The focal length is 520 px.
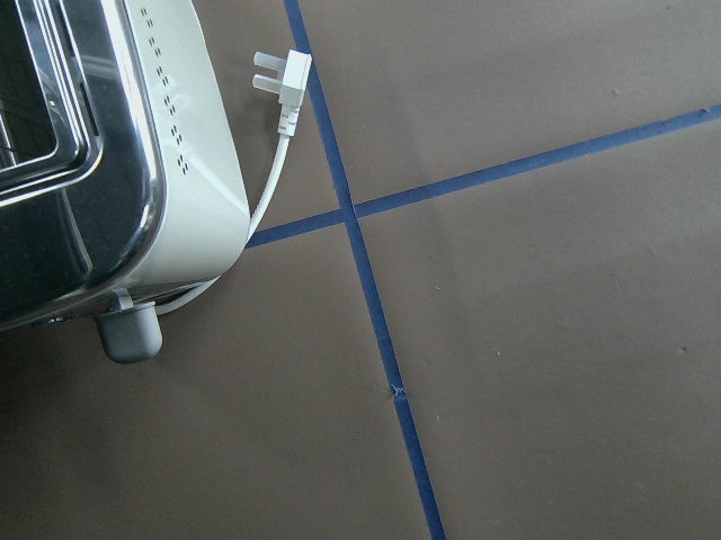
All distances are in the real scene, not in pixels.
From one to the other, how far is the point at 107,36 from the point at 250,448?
10.97 inches

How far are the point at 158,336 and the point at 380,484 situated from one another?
20.7 centimetres

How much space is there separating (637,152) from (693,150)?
40 millimetres

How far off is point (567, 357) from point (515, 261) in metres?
0.077

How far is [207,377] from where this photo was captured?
0.372 m

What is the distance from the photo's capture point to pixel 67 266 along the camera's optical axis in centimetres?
19.1

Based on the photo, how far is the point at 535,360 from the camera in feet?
1.211

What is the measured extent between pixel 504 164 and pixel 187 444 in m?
0.299

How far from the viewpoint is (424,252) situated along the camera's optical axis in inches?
14.53

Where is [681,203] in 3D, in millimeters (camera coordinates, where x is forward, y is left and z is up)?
(366, -224, 49)

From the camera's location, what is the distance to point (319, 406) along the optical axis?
37.1 centimetres

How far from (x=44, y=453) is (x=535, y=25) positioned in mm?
462

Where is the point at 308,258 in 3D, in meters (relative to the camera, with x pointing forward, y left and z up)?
(0.370, 0.037, 0.011)

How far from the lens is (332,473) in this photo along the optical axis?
1.219 feet

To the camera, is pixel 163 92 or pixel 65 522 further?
pixel 65 522

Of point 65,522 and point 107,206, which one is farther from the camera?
point 65,522

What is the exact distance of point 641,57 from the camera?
1.198 feet

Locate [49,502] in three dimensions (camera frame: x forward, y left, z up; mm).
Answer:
(373, 224, -165)

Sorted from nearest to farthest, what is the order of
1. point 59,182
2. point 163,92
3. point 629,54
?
point 59,182
point 163,92
point 629,54

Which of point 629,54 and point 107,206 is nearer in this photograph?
point 107,206

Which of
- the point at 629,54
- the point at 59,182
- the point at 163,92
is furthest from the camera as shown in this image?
the point at 629,54

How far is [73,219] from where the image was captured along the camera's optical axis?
0.190 m

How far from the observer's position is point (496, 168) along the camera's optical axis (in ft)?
1.206
